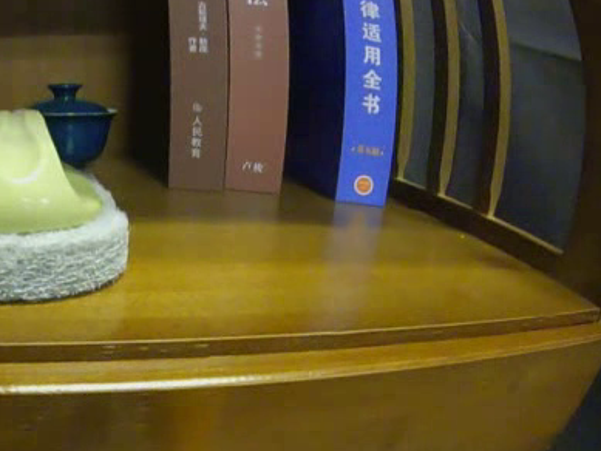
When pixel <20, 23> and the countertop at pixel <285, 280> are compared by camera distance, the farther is pixel <20, 23>.
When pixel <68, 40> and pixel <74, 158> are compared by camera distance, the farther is pixel <68, 40>.
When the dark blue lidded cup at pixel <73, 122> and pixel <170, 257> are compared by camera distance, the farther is the dark blue lidded cup at pixel <73, 122>.
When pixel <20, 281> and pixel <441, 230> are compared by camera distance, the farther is pixel <441, 230>.
